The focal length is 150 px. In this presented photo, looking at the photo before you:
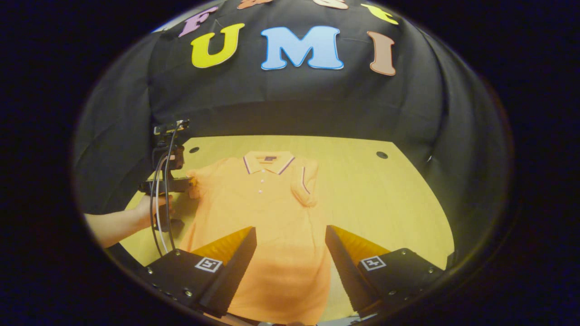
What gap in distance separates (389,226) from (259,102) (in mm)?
659

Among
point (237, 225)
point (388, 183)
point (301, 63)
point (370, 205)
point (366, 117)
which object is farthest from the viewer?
point (366, 117)

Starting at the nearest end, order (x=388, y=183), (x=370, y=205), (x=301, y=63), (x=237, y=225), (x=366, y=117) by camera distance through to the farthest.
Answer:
(x=237, y=225) → (x=370, y=205) → (x=388, y=183) → (x=301, y=63) → (x=366, y=117)

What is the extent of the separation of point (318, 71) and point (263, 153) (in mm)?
433

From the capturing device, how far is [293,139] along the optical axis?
23.76 inches

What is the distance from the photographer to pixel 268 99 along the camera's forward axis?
54.3cm

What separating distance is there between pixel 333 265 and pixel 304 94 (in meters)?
0.626

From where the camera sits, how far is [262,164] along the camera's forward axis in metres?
0.438

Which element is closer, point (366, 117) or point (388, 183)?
point (388, 183)

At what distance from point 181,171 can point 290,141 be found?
0.448m

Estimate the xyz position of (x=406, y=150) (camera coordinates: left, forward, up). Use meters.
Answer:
(-0.644, 0.617, 0.103)

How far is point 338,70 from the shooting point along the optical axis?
0.442 metres

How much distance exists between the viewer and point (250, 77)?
1.596ft

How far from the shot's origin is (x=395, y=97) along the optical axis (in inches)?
18.39

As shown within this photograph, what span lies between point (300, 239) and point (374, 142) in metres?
0.582

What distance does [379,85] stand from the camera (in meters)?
0.451

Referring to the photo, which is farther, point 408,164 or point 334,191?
point 408,164

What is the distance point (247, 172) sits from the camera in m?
0.410

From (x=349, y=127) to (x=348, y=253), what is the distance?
24.42 inches

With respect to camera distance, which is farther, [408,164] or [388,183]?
[408,164]

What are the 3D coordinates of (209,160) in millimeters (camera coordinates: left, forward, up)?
(299, 475, 28)

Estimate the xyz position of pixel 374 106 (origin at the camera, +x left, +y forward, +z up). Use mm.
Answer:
(-377, 518, 308)

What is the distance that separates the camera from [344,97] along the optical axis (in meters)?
0.513
